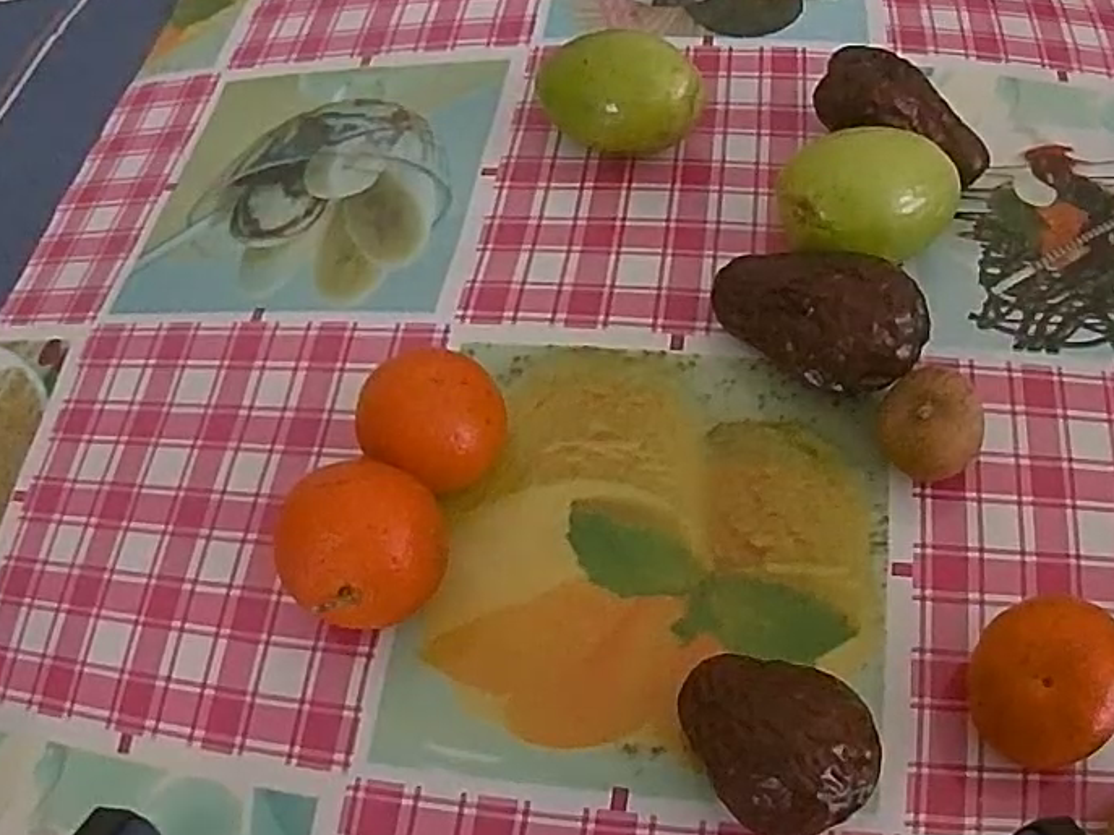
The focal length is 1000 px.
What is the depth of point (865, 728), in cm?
18.7
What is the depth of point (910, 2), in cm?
31.1
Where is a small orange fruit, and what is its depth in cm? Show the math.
Pixel: (362, 535)
Edge pixels: (274, 543), (446, 543)
Size in the image = 446 - 274 = 172 px
Actual size ≈ 3.8 cm
Depth = focal length * actual size / size in the image = 1000 * 3.8 / 172 = 22.1 cm
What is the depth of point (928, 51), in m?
0.30
